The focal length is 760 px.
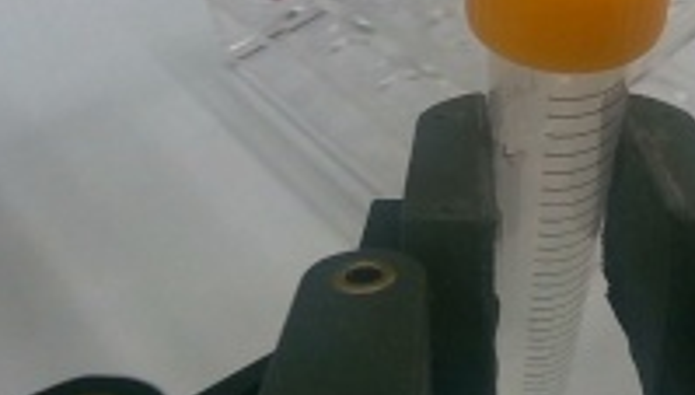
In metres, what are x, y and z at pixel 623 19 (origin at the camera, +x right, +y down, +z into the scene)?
(0.024, -0.016, 0.064)

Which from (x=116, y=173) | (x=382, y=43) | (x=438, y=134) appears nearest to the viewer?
(x=438, y=134)

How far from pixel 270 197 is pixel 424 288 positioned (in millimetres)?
177

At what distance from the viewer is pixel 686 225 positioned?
0.070 m

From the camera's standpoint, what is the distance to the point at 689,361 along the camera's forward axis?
7.5 centimetres

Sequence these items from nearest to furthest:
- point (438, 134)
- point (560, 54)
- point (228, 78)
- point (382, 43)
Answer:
point (560, 54)
point (438, 134)
point (382, 43)
point (228, 78)

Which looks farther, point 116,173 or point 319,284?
point 116,173

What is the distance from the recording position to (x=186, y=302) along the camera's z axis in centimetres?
22.6

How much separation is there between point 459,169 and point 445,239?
0.010m

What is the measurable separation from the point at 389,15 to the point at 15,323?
0.135m

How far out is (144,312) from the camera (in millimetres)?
226

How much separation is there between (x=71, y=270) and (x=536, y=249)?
0.178 meters

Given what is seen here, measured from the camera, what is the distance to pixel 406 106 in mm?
201

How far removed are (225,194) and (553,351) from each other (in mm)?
156

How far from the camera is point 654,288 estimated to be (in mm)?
76

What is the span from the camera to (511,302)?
10.1 centimetres

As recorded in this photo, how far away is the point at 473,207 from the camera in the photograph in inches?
2.97

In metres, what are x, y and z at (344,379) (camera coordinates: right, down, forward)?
(0.000, 0.014, 0.061)

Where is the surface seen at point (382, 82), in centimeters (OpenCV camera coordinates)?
(1.0, -3.0, 20.2)

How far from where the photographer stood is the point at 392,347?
2.50 inches

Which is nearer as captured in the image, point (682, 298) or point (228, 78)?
point (682, 298)

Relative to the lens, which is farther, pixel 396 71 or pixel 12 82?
pixel 12 82

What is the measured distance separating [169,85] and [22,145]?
50 mm
